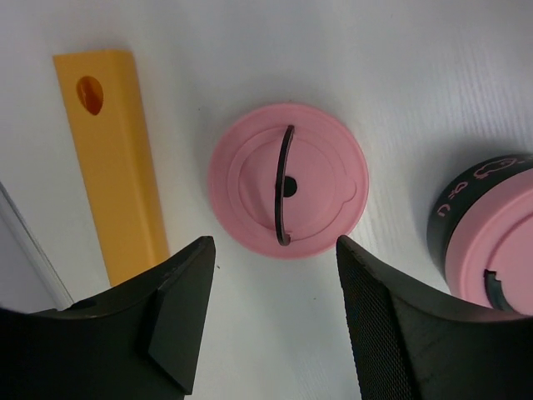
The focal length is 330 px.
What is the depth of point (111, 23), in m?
0.239
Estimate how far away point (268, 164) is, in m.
0.244
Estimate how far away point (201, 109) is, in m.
0.252
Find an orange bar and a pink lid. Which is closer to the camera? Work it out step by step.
Orange bar: at (98, 82), depth ≈ 23.0 cm
Pink lid: at (493, 235), depth ≈ 18.4 cm
Comparison: 18.4 < 23.0
Answer: pink lid
